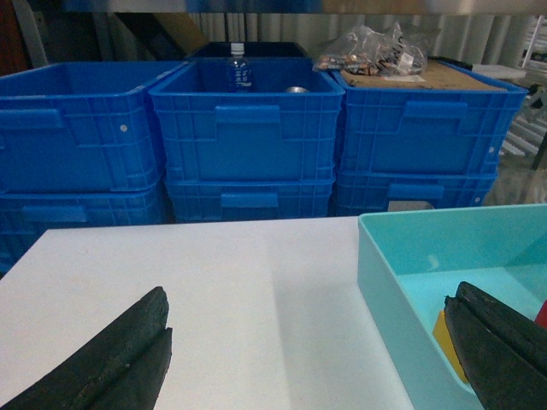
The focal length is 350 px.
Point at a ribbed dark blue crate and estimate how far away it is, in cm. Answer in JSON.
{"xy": [267, 134], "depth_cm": 57.9}
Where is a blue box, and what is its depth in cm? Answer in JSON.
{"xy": [394, 130], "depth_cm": 62.3}
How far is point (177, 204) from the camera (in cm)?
64.5
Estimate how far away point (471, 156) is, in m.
0.650
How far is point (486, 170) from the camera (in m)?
0.664
